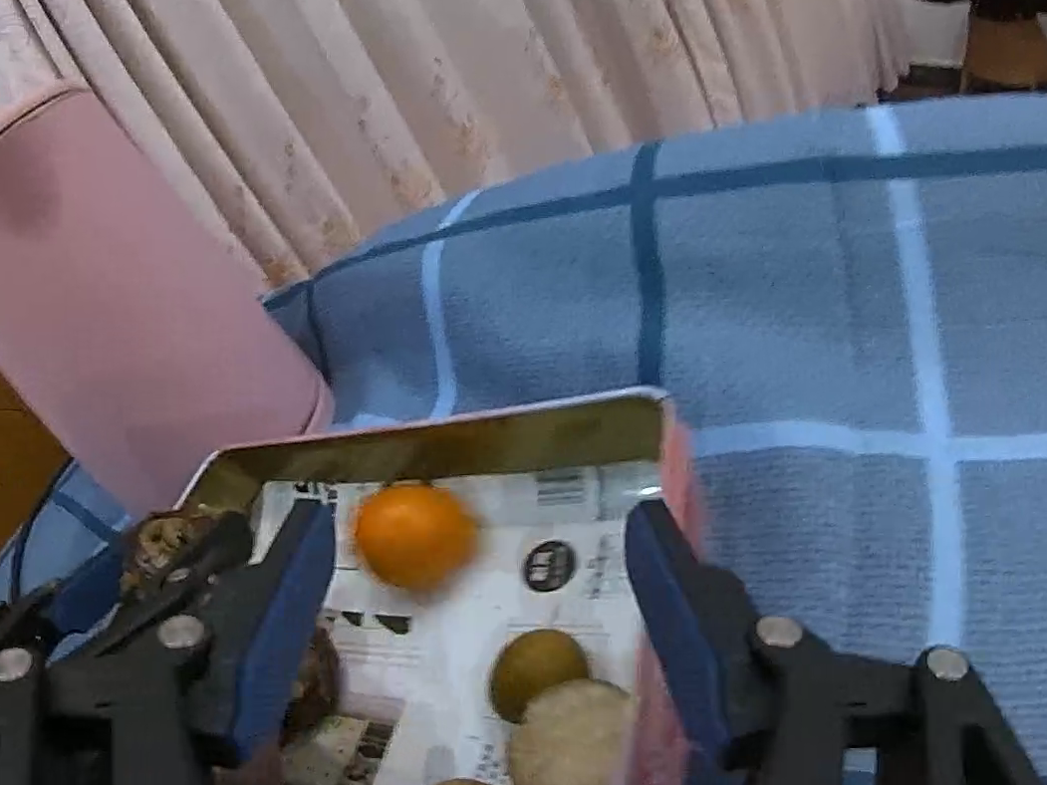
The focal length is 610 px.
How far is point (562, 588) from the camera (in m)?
0.181
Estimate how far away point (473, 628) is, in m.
0.184
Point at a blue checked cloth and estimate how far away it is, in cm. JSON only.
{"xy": [947, 344], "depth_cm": 16.2}
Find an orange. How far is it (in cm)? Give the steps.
Position in the image: (416, 532)
Opposite edges: (368, 569), (456, 499)
Apparent span = √((456 − 368)² + (569 − 499)²) = 112 px
True span ≈ 3.8 cm
Depth = focal length × true span ÷ apparent span = 610 × 3.8 ÷ 112 = 20.7 cm
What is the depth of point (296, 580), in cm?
9.9
